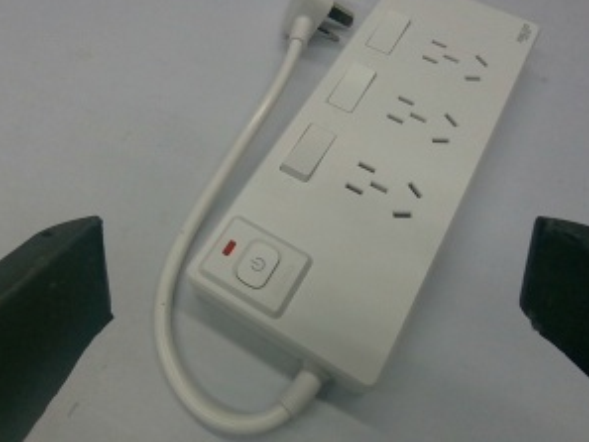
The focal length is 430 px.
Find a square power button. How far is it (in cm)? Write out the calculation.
Pixel: (258, 264)
Opposite edges: (245, 284), (269, 246)
Apparent size = √((269 - 245)² + (284 - 246)²) = 45 px
Real size ≈ 1.8 cm
Depth = focal length · real size / apparent size = 430 · 1.8 / 45 = 17.2 cm
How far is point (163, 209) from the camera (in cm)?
21.4
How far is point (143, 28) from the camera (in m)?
0.27
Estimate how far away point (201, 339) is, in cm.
18.6
